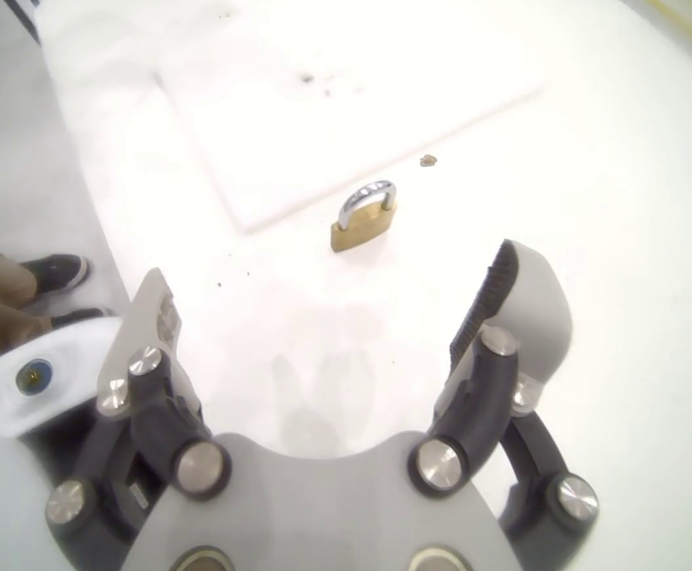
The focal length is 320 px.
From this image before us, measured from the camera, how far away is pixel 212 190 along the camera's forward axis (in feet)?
0.750

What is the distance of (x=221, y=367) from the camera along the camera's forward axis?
0.202m

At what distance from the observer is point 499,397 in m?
0.067

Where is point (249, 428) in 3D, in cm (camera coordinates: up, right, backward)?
(-8.6, -5.8, -19.5)

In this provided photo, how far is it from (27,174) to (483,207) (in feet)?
4.592

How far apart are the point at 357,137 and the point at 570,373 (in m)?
0.226

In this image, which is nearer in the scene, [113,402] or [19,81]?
[113,402]

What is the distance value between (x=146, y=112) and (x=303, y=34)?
0.163 meters

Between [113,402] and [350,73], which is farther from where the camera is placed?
[350,73]

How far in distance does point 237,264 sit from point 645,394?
11.17 inches

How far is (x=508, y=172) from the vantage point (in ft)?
0.805

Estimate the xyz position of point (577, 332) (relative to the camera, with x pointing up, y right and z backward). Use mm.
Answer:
(-32, 156, -216)

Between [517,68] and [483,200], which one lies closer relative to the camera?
[483,200]

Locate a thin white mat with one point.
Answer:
(340, 65)

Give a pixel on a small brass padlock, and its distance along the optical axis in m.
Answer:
(364, 224), 0.205 m

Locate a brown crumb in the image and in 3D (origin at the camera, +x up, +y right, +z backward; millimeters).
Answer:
(427,161), at (99, 66, -243)

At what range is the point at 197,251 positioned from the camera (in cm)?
21.8

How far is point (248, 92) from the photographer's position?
252 millimetres

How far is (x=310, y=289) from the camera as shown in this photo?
0.709 feet

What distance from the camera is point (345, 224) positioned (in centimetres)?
20.0
